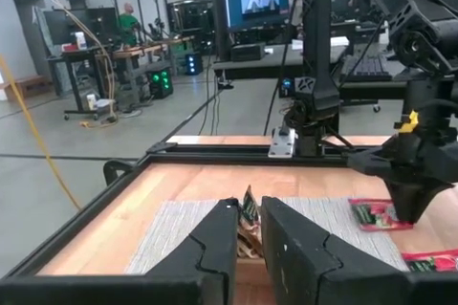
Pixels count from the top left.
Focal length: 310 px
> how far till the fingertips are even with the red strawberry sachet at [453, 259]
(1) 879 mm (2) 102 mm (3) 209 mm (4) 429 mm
(3)
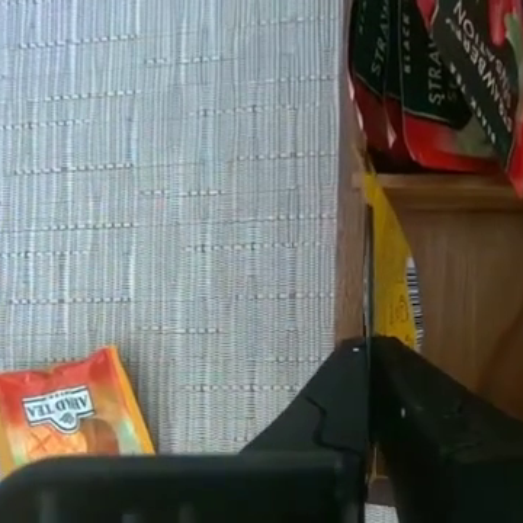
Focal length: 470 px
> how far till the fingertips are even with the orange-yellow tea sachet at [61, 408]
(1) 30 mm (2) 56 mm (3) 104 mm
(2)
